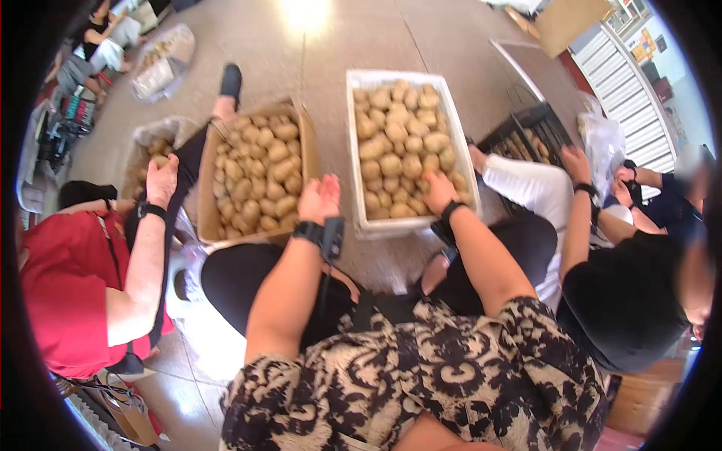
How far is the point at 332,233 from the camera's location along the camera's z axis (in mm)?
367

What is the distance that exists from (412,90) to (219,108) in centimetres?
69.9

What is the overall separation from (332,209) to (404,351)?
304 mm

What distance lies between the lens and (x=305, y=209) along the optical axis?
427 mm

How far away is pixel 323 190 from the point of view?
1.696ft

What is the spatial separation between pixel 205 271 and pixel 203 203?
0.310 meters

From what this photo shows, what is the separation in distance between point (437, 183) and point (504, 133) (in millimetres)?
462

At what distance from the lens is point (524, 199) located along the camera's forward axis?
57.4cm

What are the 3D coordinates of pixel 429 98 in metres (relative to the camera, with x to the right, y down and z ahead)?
(0.183, -0.364, 0.614)

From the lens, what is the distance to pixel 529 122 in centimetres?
83.6

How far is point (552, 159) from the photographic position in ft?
2.590

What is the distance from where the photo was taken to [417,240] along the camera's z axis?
0.782m

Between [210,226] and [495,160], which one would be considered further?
[495,160]

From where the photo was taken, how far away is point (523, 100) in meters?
1.009

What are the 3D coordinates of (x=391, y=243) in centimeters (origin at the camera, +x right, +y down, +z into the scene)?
(7.7, 8.4, 78.8)

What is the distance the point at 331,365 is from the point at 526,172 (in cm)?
64.2

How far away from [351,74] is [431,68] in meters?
0.647

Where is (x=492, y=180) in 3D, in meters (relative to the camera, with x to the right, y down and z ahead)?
(0.412, -0.129, 0.691)

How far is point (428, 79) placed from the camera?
24.56 inches
